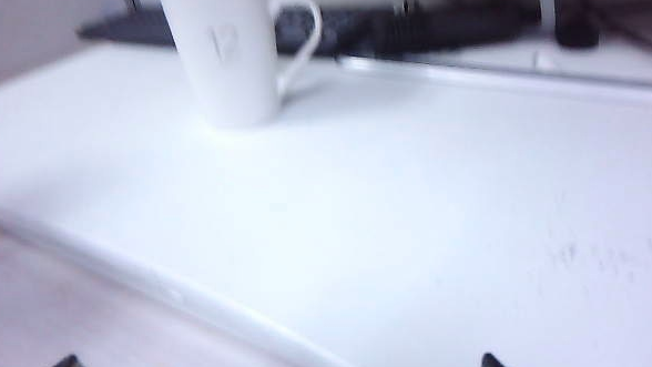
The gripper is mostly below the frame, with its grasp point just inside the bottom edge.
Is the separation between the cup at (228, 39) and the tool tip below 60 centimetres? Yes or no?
Yes.
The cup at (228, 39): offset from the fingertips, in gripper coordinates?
Left: 7.2 centimetres, down: 3.5 centimetres and forward: 30.7 centimetres.
